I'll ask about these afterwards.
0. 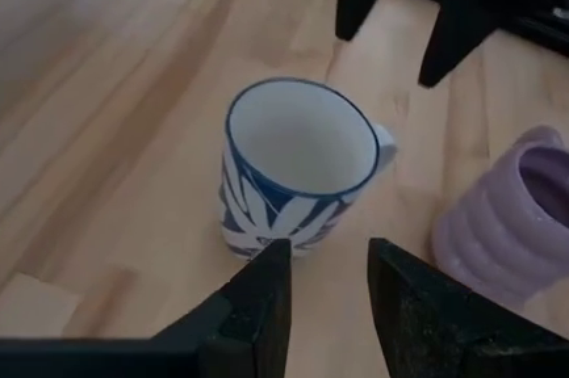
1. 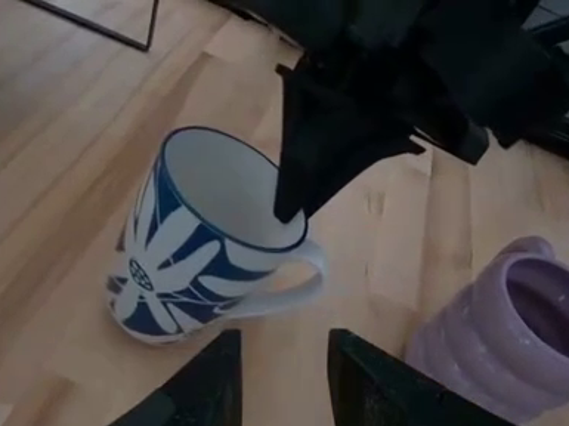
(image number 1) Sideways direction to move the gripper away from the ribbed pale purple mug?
left
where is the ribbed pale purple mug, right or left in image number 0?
right
